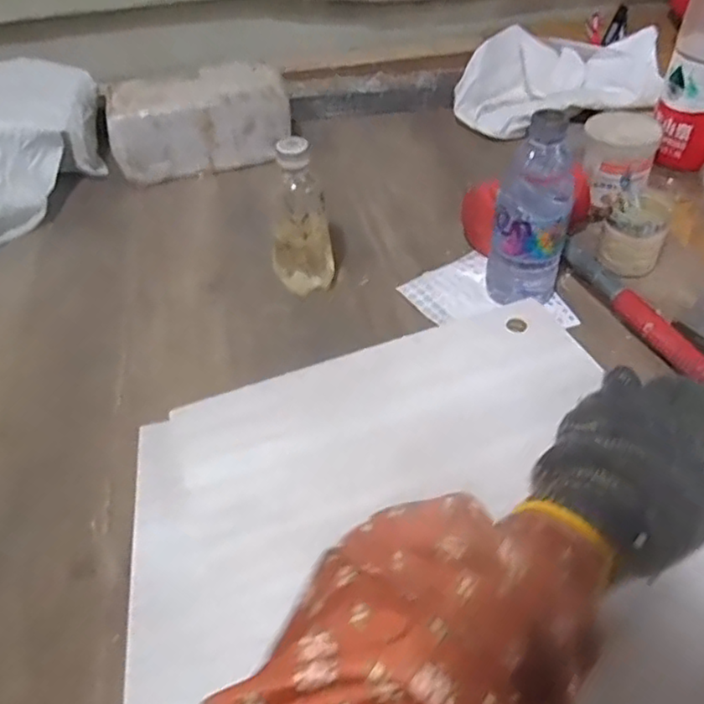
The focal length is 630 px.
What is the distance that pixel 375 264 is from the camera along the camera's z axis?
710 millimetres

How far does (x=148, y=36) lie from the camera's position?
106.7 cm

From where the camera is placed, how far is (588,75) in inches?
33.23

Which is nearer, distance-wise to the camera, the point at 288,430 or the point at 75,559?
the point at 288,430

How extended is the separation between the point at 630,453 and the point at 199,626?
0.233 metres

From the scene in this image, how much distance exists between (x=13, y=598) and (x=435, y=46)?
3.546 feet

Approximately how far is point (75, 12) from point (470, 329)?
908 mm

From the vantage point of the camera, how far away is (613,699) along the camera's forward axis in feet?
0.961

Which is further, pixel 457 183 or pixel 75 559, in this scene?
pixel 457 183

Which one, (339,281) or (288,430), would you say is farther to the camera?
(339,281)

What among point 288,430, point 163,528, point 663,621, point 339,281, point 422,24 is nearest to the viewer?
point 663,621

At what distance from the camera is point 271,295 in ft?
2.227

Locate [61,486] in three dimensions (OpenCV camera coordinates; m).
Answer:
(-0.240, 0.111, 0.522)

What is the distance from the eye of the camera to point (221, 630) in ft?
1.039

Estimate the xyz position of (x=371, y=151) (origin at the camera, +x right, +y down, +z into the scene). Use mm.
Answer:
(27, -279, 878)

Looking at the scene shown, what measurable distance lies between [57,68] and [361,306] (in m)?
0.556

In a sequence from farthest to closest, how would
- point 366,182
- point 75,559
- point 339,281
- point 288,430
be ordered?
point 366,182, point 339,281, point 75,559, point 288,430

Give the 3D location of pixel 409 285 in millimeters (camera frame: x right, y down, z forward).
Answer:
(62, -71, 678)

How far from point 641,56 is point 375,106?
0.363 metres

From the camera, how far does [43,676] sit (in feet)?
1.377

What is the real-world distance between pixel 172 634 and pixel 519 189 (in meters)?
0.447

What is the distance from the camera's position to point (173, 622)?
12.79 inches

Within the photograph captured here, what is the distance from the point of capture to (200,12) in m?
1.049
